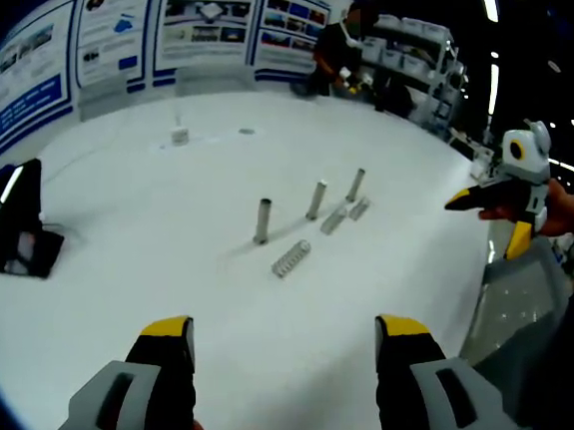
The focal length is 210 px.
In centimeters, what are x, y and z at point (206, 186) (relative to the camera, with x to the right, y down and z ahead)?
(-12.2, -4.4, 30.2)

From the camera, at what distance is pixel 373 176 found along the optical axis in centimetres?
43.1

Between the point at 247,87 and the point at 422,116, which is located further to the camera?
the point at 422,116

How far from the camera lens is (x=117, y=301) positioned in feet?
0.478

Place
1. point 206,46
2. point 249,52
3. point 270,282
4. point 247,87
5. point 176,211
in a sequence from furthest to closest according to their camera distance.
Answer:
point 249,52 > point 206,46 > point 247,87 > point 176,211 > point 270,282

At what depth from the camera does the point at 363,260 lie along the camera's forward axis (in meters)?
0.246

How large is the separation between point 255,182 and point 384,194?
24.7 centimetres

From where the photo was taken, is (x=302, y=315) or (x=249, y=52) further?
(x=249, y=52)

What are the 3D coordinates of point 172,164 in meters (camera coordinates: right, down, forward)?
(-0.205, -0.093, 0.334)

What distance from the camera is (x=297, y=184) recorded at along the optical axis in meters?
0.346

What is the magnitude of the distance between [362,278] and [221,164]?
0.293 m

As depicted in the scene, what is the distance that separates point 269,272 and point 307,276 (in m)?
0.041

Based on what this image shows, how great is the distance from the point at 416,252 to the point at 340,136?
1.435 ft

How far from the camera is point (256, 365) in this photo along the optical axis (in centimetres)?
14.0

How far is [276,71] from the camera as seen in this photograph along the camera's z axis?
6.600 feet

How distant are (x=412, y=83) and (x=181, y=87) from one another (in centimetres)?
244.4

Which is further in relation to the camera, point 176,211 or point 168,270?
point 176,211

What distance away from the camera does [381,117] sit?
1.145m

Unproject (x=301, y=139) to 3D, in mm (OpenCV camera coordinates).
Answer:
(38, -191, 511)

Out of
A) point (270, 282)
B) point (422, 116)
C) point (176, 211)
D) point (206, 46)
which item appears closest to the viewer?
point (270, 282)

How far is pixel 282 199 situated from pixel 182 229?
147mm

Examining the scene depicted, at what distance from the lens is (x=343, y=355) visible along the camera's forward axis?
0.511ft

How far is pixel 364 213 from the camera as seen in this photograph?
321 millimetres
